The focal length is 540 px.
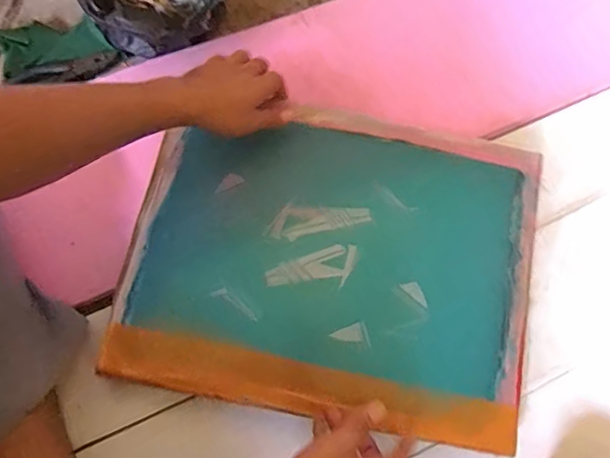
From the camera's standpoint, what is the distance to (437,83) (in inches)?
28.22

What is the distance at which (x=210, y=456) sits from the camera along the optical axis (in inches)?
23.75

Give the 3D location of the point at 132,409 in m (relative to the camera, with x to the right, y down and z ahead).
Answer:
(-0.187, 0.195, 0.610)

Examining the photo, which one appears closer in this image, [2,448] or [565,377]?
[2,448]

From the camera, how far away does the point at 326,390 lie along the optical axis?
0.582 m

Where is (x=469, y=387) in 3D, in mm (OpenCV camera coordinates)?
(173, 166, 576)

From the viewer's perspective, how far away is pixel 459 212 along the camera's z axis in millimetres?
628

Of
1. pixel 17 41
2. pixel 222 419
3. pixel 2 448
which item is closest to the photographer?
pixel 2 448

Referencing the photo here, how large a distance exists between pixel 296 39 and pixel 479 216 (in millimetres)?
339

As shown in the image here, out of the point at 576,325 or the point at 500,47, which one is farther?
the point at 500,47

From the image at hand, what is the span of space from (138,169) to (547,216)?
50.0 cm

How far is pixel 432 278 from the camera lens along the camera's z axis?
1.990 feet

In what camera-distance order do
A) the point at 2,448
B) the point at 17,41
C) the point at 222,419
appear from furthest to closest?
1. the point at 17,41
2. the point at 222,419
3. the point at 2,448

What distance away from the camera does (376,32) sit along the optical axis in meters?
0.729

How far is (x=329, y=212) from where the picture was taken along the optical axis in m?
0.625

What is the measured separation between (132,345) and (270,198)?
21.6 centimetres

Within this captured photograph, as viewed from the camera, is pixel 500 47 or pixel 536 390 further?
pixel 500 47

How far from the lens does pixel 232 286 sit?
2.012ft

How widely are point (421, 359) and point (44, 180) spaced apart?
40.9 centimetres

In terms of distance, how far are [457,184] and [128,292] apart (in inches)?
15.50

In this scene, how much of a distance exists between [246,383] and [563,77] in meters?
0.571

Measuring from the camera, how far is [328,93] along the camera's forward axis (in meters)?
0.713

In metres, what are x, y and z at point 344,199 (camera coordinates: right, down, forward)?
(0.046, -0.034, 0.628)
